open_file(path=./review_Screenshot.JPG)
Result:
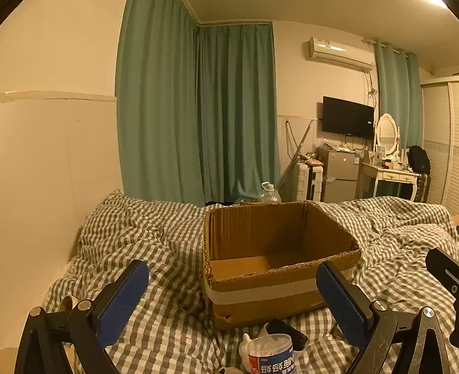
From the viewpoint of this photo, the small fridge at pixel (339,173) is 2.0 m away.
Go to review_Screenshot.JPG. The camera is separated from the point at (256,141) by 2.4 m.
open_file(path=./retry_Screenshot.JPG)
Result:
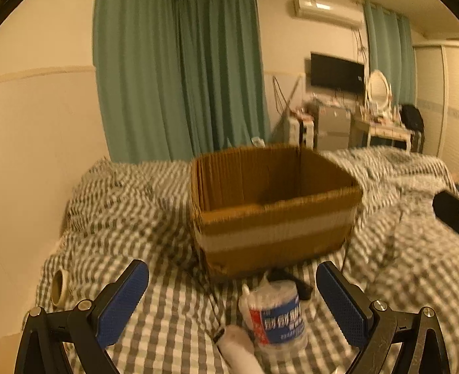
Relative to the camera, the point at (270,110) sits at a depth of 2.3 m.
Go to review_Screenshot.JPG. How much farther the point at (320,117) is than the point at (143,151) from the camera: 1.0 m.
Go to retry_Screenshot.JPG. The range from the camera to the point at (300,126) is 1.9 m.
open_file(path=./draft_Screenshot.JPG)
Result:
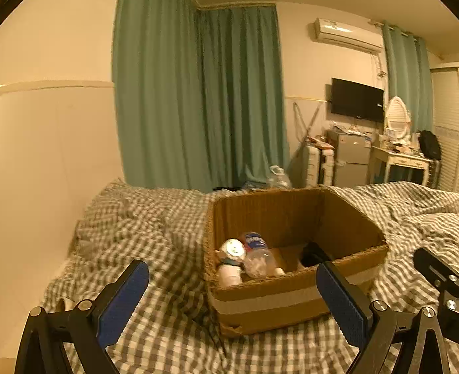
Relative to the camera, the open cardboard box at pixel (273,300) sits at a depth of 0.2 m.
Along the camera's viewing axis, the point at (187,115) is 1.8 m out.
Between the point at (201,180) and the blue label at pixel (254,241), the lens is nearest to the blue label at pixel (254,241).
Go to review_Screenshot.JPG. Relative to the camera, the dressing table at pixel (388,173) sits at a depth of 1.8 m.
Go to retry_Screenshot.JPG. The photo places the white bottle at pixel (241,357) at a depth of 0.2 m.
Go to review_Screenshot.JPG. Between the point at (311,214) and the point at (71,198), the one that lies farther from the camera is the point at (71,198).
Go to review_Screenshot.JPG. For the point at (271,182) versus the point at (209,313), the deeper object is the point at (271,182).
